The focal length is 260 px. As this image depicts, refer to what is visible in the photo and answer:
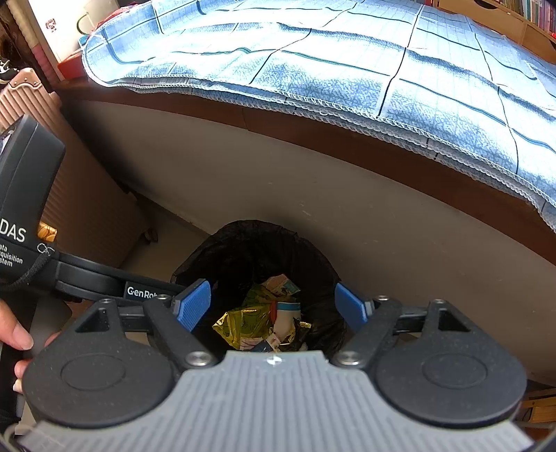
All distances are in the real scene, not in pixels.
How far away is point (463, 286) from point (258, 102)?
0.363 metres

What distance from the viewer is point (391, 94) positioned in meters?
0.157

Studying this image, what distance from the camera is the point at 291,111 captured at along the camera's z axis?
184 millimetres

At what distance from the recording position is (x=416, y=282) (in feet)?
1.207

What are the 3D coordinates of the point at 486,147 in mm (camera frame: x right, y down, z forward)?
(144, -51, 127)

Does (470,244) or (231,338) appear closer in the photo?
(470,244)

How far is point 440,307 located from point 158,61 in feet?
1.150

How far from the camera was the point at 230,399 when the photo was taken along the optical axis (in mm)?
43

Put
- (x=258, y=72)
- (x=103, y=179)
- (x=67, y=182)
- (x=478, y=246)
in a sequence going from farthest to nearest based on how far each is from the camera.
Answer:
(x=103, y=179) > (x=67, y=182) > (x=478, y=246) > (x=258, y=72)

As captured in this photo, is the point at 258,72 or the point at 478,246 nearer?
the point at 258,72

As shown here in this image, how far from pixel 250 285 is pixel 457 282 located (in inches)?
15.17

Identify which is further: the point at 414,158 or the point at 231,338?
the point at 231,338

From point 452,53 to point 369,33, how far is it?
11.0 cm

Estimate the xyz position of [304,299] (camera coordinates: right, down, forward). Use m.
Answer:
(0.056, 0.149, 0.484)

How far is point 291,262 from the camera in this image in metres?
0.461

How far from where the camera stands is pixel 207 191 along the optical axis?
21.03 inches

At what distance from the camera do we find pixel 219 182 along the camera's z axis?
1.524 feet

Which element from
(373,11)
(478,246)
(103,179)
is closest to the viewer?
(478,246)

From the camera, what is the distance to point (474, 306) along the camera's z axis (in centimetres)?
32.0

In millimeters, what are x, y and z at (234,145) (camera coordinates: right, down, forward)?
(-56, -105, 341)

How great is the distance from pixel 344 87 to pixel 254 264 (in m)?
0.375

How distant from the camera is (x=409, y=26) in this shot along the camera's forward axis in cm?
25.2

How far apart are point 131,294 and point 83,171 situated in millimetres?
640
